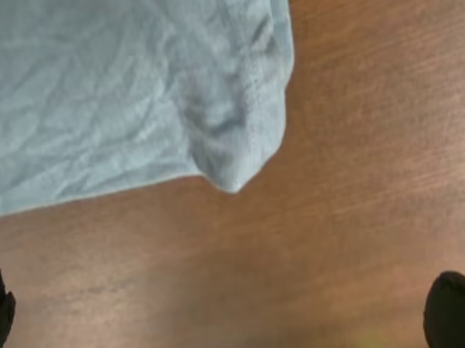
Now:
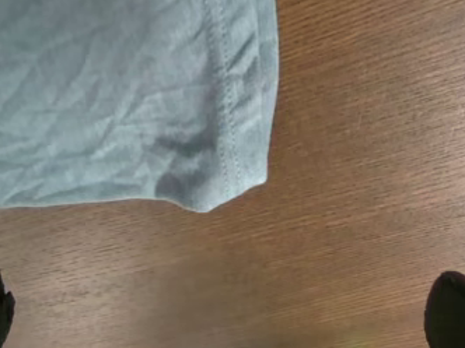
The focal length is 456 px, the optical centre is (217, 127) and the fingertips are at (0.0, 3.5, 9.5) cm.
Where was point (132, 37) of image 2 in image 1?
[160, 16]
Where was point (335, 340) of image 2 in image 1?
[345, 330]
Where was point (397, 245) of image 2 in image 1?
[401, 231]
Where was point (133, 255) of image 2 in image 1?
[147, 249]
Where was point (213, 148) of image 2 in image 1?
[242, 125]
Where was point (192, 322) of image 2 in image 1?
[205, 315]
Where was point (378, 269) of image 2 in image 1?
[385, 256]
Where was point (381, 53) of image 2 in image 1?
[377, 44]
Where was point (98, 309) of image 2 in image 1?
[114, 305]
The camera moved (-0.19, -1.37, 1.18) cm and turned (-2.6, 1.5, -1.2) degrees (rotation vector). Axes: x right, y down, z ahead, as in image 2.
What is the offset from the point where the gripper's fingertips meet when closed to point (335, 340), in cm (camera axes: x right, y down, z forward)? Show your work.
Same point in image 1: (345, 330)
Lens distortion: small
Without the rotation = (345, 330) rotated by (2.6, -1.5, 1.2) degrees = (326, 307)
Disparity in y = 307 - 340 = -33 px
Pixels from centre = 307 - 127 = 180 px
Depth = (focal length · move down - pixels from centre · move ahead) / disparity = (456 · (-1.37) - 180 · 1.18) / (-33) = (-624.72 - 212.4) / (-33) = -837.12 / (-33) = 25.4 cm
Right of the camera = (x - centre x) · depth / focal length = (335 - 217) · 25.4 / 456 = 6.6 cm
Down from the camera = (y - centre y) · depth / focal length = (340 - 127) · 25.4 / 456 = 11.9 cm
Offset = (right, down, depth) - fingertips = (6.6, 11.9, 25.4) - (0.0, 3.5, 9.5) = (6.6, 8.4, 15.9) cm
If I closed now, would that point be between the fingertips? no
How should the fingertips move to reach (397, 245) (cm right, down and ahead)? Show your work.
Same point in image 1: (401, 231)
Lens distortion: small
Without the rotation = (401, 231) rotated by (2.6, -1.5, 1.2) degrees = (384, 212)
Disparity in y = 212 - 245 = -33 px
Pixels from centre = 212 - 127 = 85 px
Depth = (focal length · move down - pixels from centre · move ahead) / disparity = (456 · (-1.37) - 85 · 1.18) / (-33) = (-624.72 - 100.3) / (-33) = -725.02 / (-33) = 22.0 cm
Right of the camera = (x - centre x) · depth / focal length = (397 - 217) · 22.0 / 456 = 8.7 cm
Down from the camera = (y - centre y) · depth / focal length = (245 - 127) · 22.0 / 456 = 5.7 cm
Offset = (right, down, depth) - fingertips = (8.7, 5.7, 22.0) - (0.0, 3.5, 9.5) = (8.7, 2.2, 12.5) cm
If I closed now, would that point be between the fingertips? no
